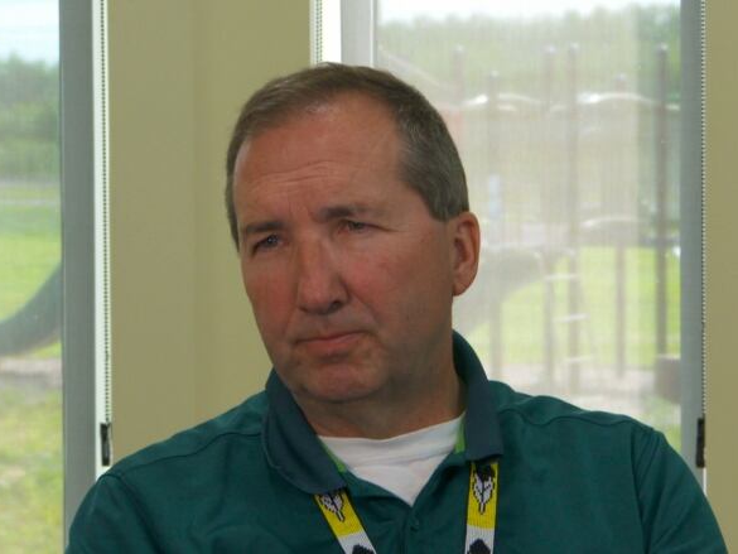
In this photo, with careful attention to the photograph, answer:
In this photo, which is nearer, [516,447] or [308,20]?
[516,447]

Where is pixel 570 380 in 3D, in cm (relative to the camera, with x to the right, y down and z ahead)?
(54, 28, 732)

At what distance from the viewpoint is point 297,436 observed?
11.3 ft

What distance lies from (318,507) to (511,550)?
0.25 meters

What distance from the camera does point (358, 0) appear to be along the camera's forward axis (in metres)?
7.57

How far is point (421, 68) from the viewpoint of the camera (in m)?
7.54

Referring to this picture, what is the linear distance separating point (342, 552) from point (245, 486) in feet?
0.59

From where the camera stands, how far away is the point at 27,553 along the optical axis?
632 centimetres

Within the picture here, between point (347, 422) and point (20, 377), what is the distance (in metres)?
2.96

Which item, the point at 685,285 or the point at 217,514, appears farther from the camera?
the point at 685,285

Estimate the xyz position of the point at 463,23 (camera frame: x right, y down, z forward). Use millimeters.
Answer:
(258, -691, 7467)

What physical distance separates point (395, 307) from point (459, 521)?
286 millimetres

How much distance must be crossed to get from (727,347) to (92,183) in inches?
63.7

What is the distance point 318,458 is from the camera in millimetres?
3411

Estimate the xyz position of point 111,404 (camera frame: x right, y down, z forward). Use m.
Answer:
(-0.64, 0.32, 6.85)

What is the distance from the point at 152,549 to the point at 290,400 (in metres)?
0.34

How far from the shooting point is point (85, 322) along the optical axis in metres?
6.79

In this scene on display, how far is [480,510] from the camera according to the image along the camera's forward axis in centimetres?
340

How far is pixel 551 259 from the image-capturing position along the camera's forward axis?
7.34m

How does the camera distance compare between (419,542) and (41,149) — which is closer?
(419,542)

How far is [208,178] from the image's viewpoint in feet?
23.3
